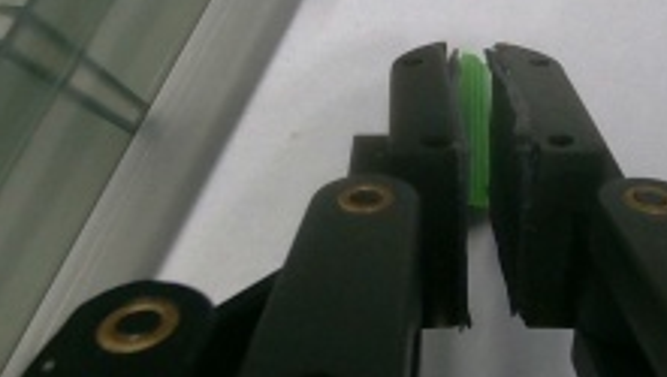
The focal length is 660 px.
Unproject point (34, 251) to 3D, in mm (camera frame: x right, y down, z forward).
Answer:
(-40, 8, 95)

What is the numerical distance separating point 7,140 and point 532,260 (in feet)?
0.206

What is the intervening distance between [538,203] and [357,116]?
40 mm

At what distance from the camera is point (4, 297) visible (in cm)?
9.3

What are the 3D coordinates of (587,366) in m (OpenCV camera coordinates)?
(0.032, 0.023, 0.081)

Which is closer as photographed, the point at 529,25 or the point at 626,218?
the point at 626,218

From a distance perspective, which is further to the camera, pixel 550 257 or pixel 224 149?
pixel 224 149

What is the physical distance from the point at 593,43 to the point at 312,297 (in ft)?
0.246

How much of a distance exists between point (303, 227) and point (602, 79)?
65mm

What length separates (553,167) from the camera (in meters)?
0.077

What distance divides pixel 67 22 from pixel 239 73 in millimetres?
39

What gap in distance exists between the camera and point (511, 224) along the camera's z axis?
0.284 feet

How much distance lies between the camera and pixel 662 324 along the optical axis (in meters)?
0.058

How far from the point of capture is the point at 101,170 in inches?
4.13

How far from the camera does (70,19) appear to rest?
7.7 cm

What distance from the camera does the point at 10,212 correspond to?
0.275ft

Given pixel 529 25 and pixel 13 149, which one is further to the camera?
pixel 529 25

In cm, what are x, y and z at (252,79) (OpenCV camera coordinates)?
(-1.3, -1.8, 11.3)

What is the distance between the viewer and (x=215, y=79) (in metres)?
0.113

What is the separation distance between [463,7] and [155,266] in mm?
67

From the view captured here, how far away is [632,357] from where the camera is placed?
0.075 meters
